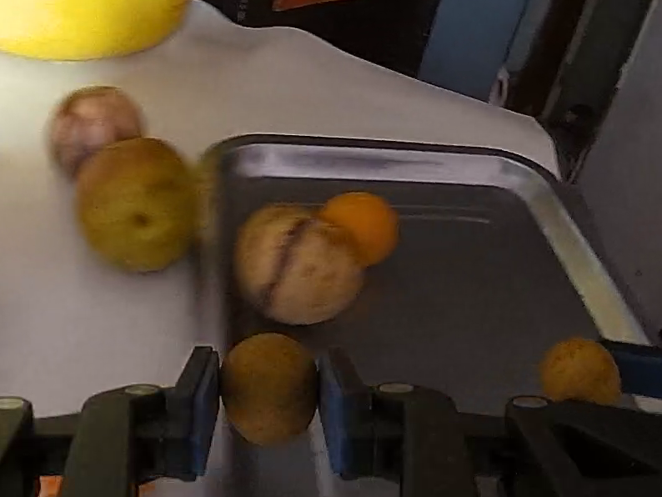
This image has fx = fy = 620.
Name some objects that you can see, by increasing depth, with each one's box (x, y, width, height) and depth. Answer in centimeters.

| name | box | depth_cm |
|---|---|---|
| yellow oval fruit | [539, 338, 83, 67] | 16.8 |
| yellow oval fruit | [77, 138, 120, 135] | 21.7 |
| small orange fruit | [318, 192, 81, 75] | 25.6 |

